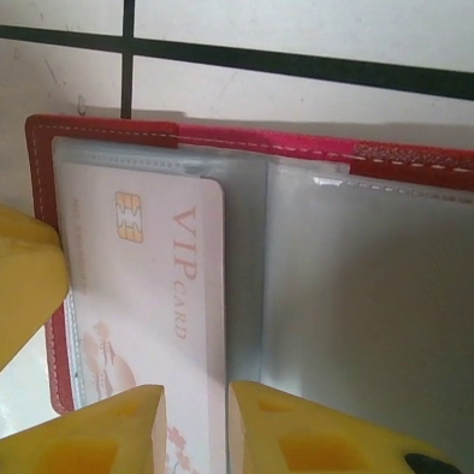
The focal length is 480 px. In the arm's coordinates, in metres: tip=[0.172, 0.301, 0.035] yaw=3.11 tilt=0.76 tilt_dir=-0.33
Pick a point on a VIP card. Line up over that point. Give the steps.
VIP card: pixel (163, 300)
Where the gripper would land: (242, 375)
Error right in the image: about -0.020 m
Error up in the image: about 0.013 m
Image right, in the arm's axes = (cos(yaw), sin(yaw)) = (cos(3.11), sin(3.11)) = (-1.000, 0.032)
Image up, in the arm's axes = (-sin(yaw), cos(yaw)) = (-0.032, -1.000)
Move = error right * image right + error up * image up = -0.020 * (-1.000, 0.032) + 0.013 * (-0.032, -1.000) = (0.020, -0.014) m
Goal = tip + move = (0.172, 0.301) + (0.020, -0.014) = (0.192, 0.287) m
Length of the move = sqrt(0.020^2 + (-0.014)^2) = 0.024 m
Already lined up (within 0.02 m)? 0.024 >= 0.02, so no
